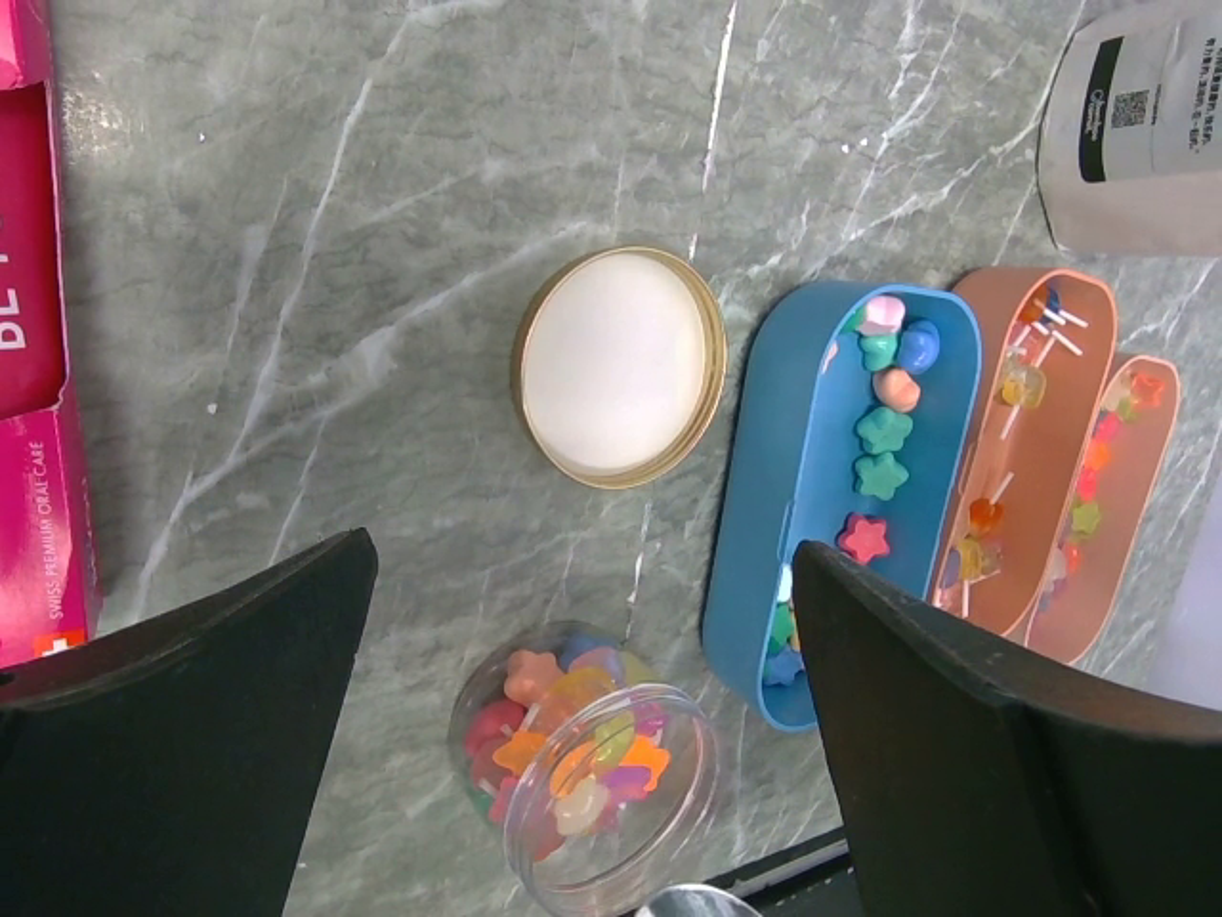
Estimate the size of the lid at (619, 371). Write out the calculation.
Actual size ≈ 8.5 cm
Endpoints: (619, 249), (619, 488)
Apparent size = 488 - 249 = 239 px
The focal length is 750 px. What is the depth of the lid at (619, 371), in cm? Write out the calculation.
Distance = focal length × actual size / apparent size = 750 × 8.5 / 239 = 26.7 cm
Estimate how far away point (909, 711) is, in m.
0.090
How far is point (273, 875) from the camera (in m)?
0.108
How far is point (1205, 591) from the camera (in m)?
0.671
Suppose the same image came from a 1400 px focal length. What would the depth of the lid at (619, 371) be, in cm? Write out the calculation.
Distance = focal length × actual size / apparent size = 1400 × 8.5 / 239 = 49.8 cm
